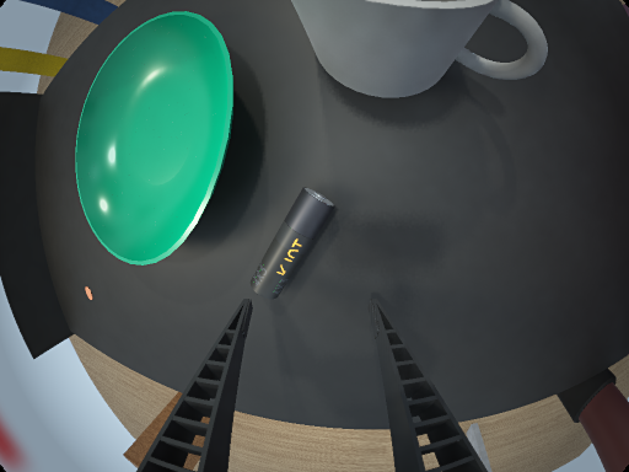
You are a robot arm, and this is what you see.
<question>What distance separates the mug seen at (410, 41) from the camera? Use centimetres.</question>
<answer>6.0 centimetres</answer>
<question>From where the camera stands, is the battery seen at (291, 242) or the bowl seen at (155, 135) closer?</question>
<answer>The battery</answer>
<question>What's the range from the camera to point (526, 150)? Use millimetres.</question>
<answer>109 millimetres</answer>
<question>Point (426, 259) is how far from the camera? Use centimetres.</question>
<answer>14.0 centimetres</answer>
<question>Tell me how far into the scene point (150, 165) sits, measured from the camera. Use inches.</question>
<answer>6.4 inches</answer>
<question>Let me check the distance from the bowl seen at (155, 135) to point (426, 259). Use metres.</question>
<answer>0.222 metres</answer>
